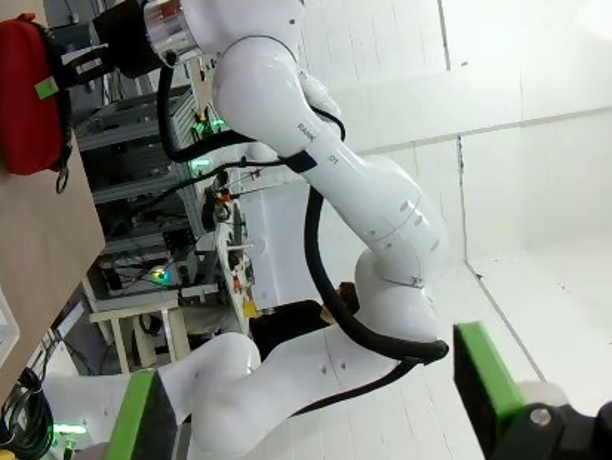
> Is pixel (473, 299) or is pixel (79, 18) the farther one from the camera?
Probably pixel (473, 299).
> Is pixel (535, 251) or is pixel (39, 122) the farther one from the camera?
Probably pixel (535, 251).
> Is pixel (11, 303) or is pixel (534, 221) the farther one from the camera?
Probably pixel (534, 221).
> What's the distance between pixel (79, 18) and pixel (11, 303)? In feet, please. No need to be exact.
Roughly 9 feet.
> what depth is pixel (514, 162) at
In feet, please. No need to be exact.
The depth is 14 feet.
